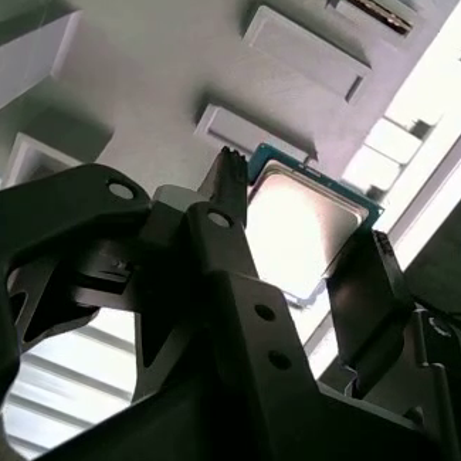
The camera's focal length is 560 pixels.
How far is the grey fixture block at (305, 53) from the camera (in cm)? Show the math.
True size: about 5.5 cm
Opposite edges: (251, 22), (360, 85)
Size in pixels = sqrt((360 - 251)^2 + (85 - 22)^2) = 126 px
Depth = focal length * true size / size in pixels = 560 * 5.5 / 126 = 24.4 cm
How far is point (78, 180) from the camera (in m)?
0.105
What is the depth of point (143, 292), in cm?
11.2
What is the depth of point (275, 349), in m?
0.081
